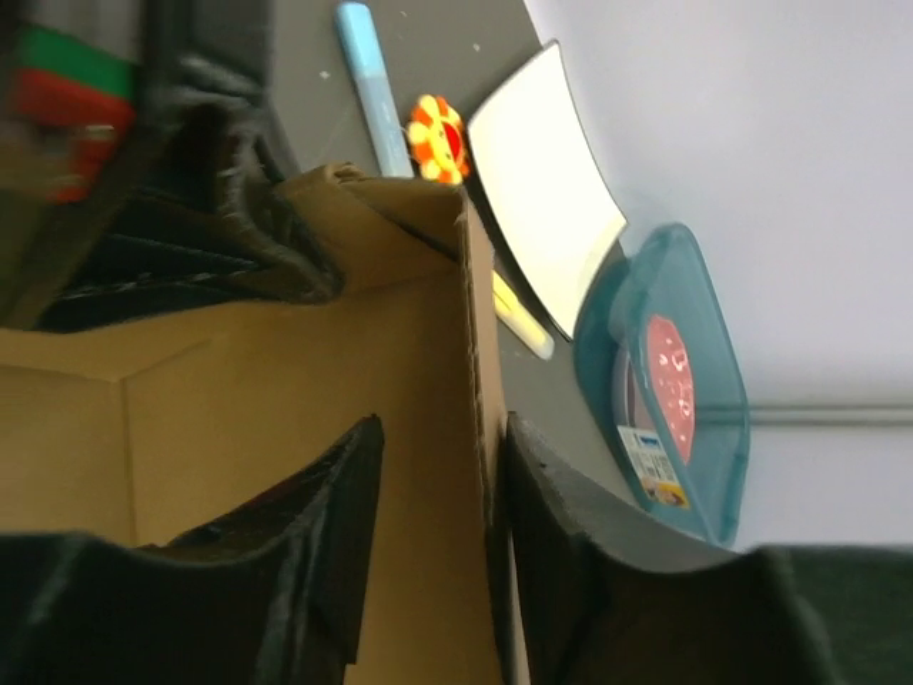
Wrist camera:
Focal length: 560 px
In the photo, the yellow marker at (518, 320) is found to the right of the gripper.
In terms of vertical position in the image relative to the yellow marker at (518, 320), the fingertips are further down.
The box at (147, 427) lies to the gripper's left.
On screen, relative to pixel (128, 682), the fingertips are higher.
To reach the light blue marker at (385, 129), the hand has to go left.
